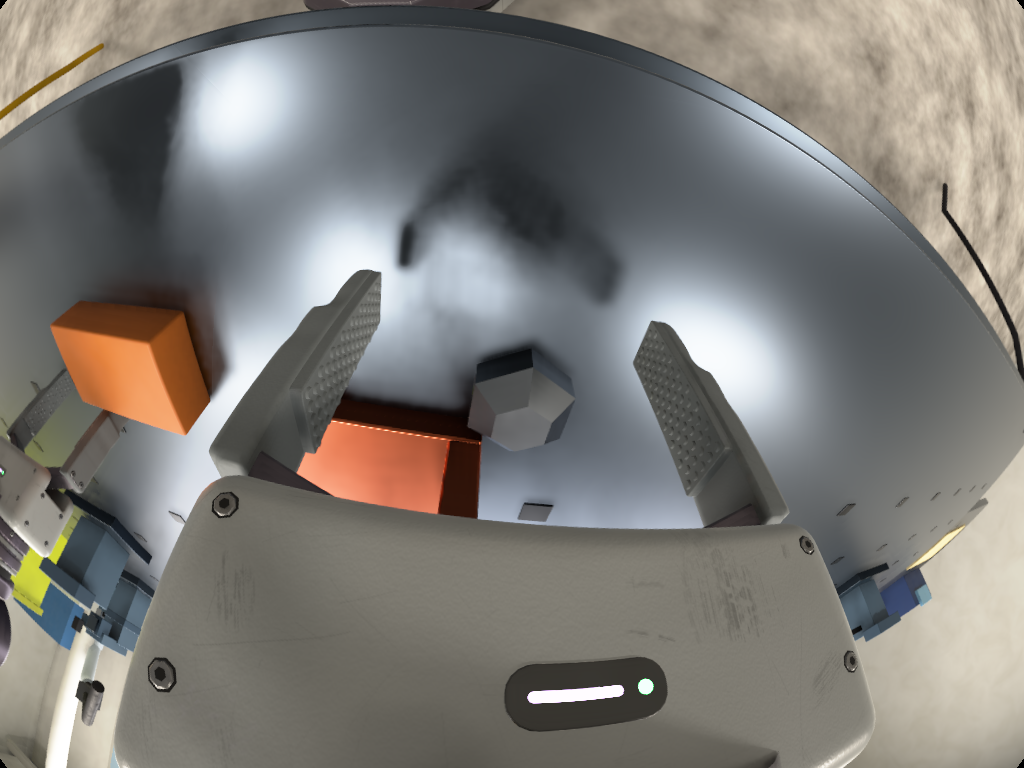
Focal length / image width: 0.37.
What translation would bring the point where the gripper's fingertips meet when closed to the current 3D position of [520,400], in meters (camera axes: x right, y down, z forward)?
(0.002, 0.032, 0.026)

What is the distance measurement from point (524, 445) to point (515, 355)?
0.04 meters

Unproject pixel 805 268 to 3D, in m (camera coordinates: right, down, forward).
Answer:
(0.152, -0.060, 0.151)

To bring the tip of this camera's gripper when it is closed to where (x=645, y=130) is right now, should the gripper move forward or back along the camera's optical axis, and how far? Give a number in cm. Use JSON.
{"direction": "back", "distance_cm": 2.4}

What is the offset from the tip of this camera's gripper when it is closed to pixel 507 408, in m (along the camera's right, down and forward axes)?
(-0.004, 0.036, 0.027)

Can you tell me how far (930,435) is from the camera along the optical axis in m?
0.25

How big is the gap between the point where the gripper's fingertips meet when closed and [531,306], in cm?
2.8

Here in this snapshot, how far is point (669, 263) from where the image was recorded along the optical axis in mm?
155

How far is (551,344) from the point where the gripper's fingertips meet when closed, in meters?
0.04

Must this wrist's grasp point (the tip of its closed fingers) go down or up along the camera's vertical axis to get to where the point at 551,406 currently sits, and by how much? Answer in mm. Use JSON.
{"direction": "down", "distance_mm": 35}

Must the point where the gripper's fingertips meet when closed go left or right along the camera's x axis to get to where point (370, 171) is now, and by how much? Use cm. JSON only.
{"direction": "left", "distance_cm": 5.8}

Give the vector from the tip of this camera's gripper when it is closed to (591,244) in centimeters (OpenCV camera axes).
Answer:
(3.1, -3.4, 0.7)

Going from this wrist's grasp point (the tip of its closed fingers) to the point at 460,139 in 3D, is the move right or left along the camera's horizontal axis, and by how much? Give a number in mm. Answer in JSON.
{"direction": "left", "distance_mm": 21}

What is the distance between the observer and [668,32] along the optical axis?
1.976 feet

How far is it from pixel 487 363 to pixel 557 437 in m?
0.05

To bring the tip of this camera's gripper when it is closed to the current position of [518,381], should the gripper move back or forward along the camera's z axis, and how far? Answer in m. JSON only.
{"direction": "forward", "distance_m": 0.027}

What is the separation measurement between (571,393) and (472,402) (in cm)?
4.8

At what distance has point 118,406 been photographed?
0.16 m

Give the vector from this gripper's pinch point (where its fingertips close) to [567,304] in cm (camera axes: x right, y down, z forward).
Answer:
(2.3, -1.1, 2.4)

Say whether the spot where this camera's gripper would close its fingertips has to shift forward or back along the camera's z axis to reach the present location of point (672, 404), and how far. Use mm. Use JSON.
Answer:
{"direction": "back", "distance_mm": 23}
